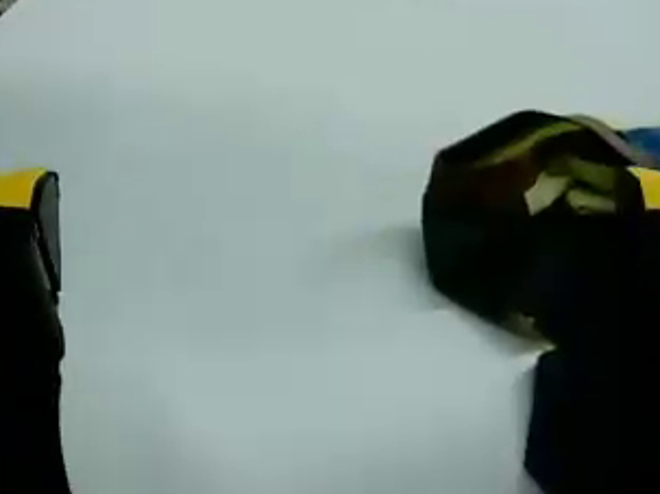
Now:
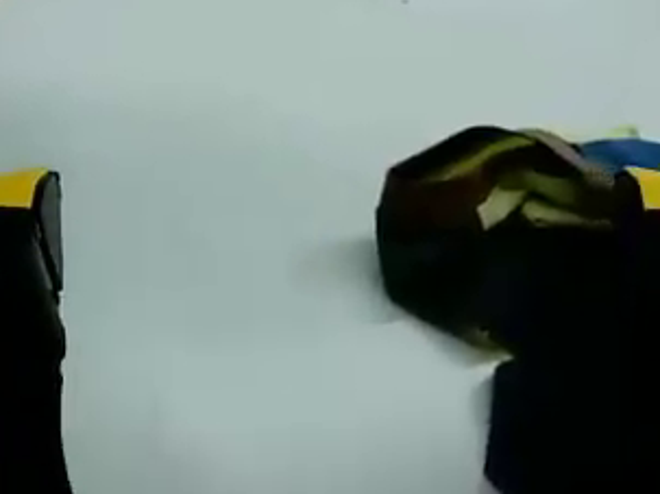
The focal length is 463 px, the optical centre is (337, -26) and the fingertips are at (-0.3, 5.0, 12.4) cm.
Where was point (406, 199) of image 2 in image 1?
[455, 183]
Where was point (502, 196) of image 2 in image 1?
[548, 183]
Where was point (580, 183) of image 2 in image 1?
[622, 172]
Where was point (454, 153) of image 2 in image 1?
[503, 137]
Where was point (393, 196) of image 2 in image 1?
[441, 182]
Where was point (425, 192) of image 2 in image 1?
[475, 176]
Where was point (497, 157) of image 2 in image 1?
[545, 142]
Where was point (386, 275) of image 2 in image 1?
[431, 263]
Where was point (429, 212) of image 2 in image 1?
[479, 197]
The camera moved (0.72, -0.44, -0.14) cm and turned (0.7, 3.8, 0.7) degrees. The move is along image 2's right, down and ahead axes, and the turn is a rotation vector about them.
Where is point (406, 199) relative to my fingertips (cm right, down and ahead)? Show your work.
Same point in image 1: (455, 183)
Lens distortion: too large to triangulate
Depth by eye ~ 19.6 cm
Right of the camera ~ 3.2 cm
Down from the camera ~ 10.5 cm
From the fingertips = (right, down, depth) - fingertips = (3.2, 10.5, 19.6) - (-0.3, 5.0, 12.4) = (3.5, 5.5, 7.2) cm
Would closing now pinch that exact spot? no
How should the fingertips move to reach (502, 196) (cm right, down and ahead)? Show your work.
Same point in image 1: (548, 183)
Lens distortion: too large to triangulate
Depth by eye ~ 19.3 cm
Right of the camera ~ 7.9 cm
Down from the camera ~ 10.6 cm
From the fingertips = (right, down, depth) - fingertips = (7.9, 10.6, 19.3) - (-0.3, 5.0, 12.4) = (8.2, 5.6, 6.9) cm
Would closing now pinch that exact spot? no
